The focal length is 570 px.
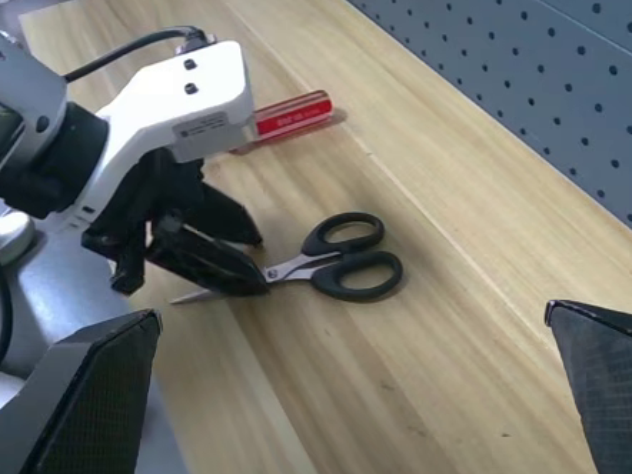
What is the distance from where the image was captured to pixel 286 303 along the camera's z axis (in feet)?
1.049

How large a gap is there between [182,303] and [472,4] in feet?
0.898

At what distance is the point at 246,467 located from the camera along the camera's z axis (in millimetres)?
258

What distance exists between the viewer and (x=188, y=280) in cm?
30.7

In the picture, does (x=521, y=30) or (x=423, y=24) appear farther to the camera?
(x=423, y=24)

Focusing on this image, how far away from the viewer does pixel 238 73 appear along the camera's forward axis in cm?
24.8

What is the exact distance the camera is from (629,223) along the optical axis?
1.088 ft

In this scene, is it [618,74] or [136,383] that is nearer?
[136,383]

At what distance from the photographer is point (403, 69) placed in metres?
0.464

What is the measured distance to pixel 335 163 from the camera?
0.396 m

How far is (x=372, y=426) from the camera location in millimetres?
266

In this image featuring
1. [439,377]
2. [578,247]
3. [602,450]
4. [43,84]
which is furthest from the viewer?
[578,247]

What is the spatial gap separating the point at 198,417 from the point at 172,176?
0.396 feet

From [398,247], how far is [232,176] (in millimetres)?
129

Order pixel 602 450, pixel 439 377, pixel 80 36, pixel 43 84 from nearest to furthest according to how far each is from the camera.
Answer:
pixel 602 450 < pixel 43 84 < pixel 439 377 < pixel 80 36

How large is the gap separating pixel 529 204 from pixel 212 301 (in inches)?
8.06

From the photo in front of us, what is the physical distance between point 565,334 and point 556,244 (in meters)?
0.255

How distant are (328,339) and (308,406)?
0.040 m

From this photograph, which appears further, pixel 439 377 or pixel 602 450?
pixel 439 377

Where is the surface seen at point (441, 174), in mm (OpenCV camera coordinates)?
(83, -41, 380)

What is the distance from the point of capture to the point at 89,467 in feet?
0.232

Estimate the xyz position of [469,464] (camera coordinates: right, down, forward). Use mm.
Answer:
(70, 104, 250)

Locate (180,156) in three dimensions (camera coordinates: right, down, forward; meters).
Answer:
(-0.060, -0.036, 0.253)
